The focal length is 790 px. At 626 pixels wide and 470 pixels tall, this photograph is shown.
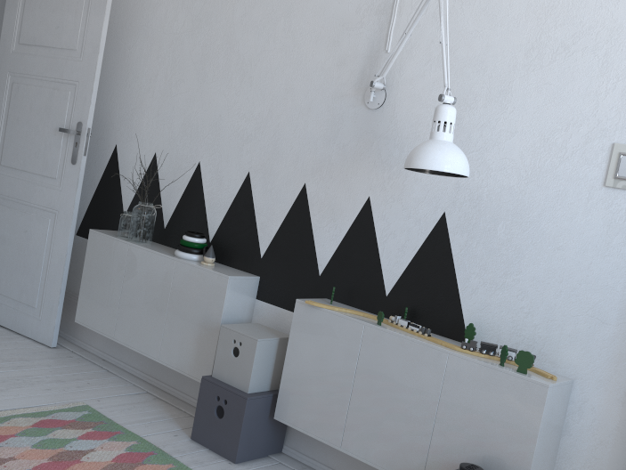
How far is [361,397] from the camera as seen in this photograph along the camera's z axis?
2.66 metres

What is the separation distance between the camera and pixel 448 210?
2.69m

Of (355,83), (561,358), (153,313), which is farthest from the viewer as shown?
(153,313)

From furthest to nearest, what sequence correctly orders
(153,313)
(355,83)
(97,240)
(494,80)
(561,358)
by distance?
1. (97,240)
2. (153,313)
3. (355,83)
4. (494,80)
5. (561,358)

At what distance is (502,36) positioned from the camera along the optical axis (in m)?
2.60

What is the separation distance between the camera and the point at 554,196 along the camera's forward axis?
8.06 ft

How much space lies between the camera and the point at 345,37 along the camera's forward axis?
3.01m

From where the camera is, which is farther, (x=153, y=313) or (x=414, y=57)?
(x=153, y=313)

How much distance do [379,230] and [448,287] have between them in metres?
0.34

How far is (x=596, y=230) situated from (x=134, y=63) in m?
2.39

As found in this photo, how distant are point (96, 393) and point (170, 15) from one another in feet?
5.77

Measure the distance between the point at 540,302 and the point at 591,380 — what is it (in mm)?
273

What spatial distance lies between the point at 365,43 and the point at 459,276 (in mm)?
949

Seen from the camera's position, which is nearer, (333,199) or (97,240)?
(333,199)

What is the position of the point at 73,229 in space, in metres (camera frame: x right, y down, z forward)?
(-1.16, -0.03, 3.79)

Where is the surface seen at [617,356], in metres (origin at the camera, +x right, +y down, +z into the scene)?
(0.88, 0.35, 2.31)

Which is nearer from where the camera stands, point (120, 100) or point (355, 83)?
point (355, 83)

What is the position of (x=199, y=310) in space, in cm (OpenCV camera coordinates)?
(-46, 31, 319)

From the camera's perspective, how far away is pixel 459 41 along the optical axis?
2695mm

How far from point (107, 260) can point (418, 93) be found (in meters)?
1.66

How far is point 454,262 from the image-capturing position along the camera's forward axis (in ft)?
8.74

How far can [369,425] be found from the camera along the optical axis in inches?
104

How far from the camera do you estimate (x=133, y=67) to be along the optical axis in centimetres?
384
